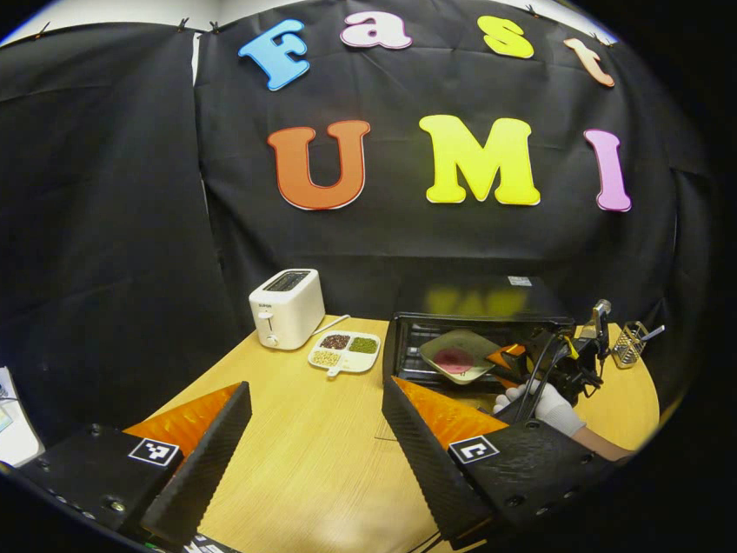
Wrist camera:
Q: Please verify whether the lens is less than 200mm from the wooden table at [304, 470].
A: No
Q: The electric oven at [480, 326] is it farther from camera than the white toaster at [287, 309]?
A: No
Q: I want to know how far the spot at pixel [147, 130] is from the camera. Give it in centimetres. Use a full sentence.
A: In this image, the depth of the spot at pixel [147, 130] is roughly 45.8cm.
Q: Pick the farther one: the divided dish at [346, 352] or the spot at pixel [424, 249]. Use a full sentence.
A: Of the divided dish at [346, 352] and the spot at pixel [424, 249], the one with the larger depth is the spot at pixel [424, 249].
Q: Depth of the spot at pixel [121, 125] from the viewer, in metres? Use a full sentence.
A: The z-distance from the camera to the spot at pixel [121, 125] is 0.384m.
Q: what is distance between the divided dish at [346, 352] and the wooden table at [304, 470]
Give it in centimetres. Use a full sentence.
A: The wooden table at [304, 470] lies at a distance from the divided dish at [346, 352] of about 30.6cm.
